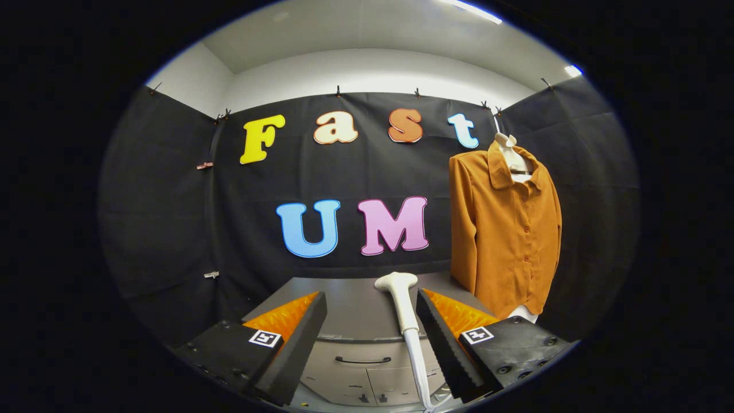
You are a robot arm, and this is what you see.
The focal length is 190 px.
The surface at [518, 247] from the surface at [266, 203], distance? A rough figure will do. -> About 108 centimeters.
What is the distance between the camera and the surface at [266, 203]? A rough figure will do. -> About 87 centimeters.
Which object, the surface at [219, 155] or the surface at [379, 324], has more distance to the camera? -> The surface at [219, 155].
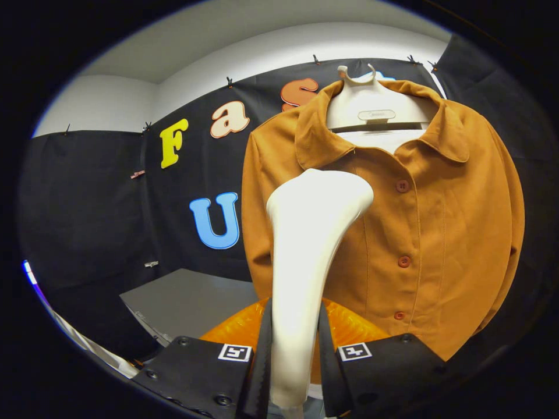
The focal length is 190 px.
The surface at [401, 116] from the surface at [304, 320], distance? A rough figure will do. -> About 28 centimeters.
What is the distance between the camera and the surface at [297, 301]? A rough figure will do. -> About 11 centimeters.
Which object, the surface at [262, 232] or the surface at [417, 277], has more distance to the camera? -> The surface at [262, 232].
